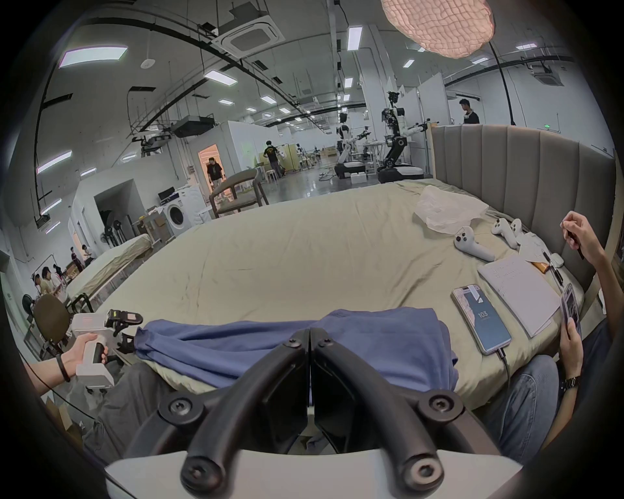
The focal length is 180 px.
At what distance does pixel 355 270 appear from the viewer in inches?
17.33

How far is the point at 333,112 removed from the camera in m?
6.29

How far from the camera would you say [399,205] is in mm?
725

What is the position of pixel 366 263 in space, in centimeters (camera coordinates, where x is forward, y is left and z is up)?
(45.0, -13.6, -3.5)

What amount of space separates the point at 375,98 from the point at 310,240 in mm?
6372

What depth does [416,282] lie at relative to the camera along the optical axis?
1.161 ft

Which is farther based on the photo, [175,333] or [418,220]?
[418,220]

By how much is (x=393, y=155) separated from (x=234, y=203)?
2.33m

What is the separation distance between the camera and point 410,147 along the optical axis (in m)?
3.42

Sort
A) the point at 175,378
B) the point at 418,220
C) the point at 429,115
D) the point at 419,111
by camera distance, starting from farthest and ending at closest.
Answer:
the point at 419,111
the point at 429,115
the point at 418,220
the point at 175,378

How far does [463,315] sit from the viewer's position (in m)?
0.25

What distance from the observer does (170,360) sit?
0.27 m

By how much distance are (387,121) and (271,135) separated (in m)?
6.35

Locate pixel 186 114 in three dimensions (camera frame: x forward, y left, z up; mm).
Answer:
(4939, 5106, 5488)

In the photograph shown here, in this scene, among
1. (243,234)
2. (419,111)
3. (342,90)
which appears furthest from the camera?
(342,90)

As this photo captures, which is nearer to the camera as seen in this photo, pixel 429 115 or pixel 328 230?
pixel 328 230

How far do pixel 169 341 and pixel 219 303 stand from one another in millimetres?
168

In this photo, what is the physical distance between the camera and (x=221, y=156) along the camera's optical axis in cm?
650.5

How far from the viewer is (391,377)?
0.18 m

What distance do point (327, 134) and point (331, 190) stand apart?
4.90 meters

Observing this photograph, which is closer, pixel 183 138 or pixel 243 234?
pixel 243 234

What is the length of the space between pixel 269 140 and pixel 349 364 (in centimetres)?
841.7

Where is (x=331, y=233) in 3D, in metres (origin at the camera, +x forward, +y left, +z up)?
(0.639, -0.067, 0.059)
